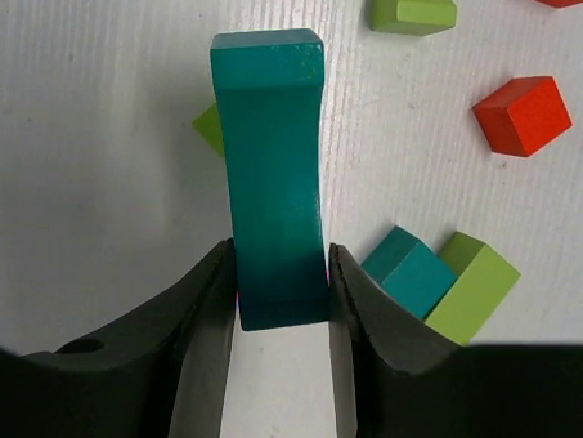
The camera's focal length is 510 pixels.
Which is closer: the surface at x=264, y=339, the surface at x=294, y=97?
The surface at x=294, y=97
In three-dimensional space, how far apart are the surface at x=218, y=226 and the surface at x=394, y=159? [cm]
8.1 centimeters
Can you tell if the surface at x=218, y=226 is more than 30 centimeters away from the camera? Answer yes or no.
No
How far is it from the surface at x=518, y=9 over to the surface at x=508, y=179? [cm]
7.6 centimeters
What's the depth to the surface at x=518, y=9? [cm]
21.5 centimeters
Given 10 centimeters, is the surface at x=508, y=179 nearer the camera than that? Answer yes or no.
No
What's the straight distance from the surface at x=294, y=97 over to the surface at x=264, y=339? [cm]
13.5 centimeters
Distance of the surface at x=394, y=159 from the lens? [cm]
21.7 centimeters
